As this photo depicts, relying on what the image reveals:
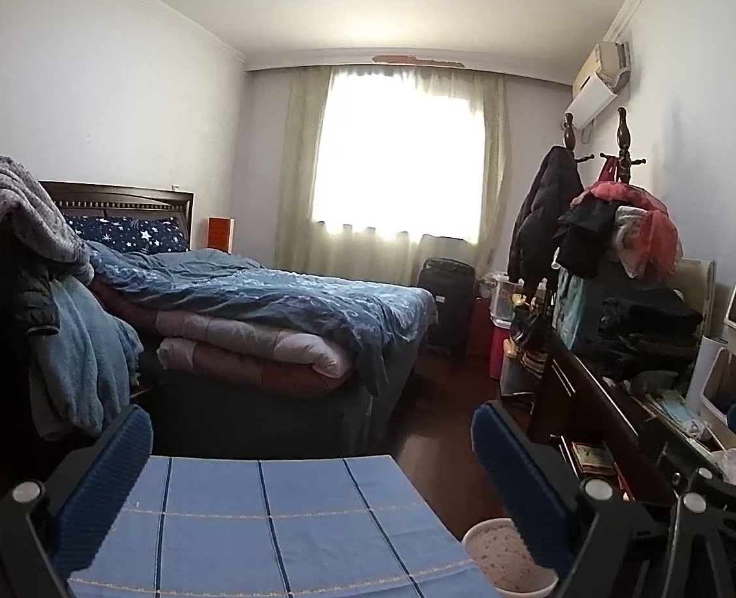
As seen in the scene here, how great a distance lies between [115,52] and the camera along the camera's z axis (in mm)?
1970

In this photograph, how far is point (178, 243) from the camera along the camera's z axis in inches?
102.74

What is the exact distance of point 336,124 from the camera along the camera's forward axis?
11.402 feet

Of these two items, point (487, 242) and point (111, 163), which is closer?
point (111, 163)

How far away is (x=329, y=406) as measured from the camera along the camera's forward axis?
958 millimetres

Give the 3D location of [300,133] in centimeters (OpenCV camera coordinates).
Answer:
(-61.5, -159.5, 355.4)

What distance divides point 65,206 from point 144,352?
162.6 centimetres

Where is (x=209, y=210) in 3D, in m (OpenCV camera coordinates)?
(-1.480, -0.842, 3.475)

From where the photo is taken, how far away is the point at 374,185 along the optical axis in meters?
3.485

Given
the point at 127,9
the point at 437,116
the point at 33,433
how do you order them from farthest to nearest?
the point at 437,116
the point at 127,9
the point at 33,433

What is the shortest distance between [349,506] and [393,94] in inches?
138.80

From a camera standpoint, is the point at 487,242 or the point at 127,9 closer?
the point at 127,9

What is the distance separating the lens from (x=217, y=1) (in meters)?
2.296

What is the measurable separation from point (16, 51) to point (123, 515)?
2.480 m

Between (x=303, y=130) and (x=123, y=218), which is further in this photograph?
(x=303, y=130)

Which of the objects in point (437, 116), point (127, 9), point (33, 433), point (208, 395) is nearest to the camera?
point (33, 433)

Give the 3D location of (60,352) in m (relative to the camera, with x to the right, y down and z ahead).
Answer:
(-0.657, 0.120, 0.666)

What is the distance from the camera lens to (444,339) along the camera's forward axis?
3.196 m

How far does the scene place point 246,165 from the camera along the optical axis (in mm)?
3728

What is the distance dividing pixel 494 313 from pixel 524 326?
678 mm

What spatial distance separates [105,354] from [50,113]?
1962 millimetres

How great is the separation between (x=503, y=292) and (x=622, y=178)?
1245 mm

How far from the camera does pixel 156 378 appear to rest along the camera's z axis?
3.406 ft
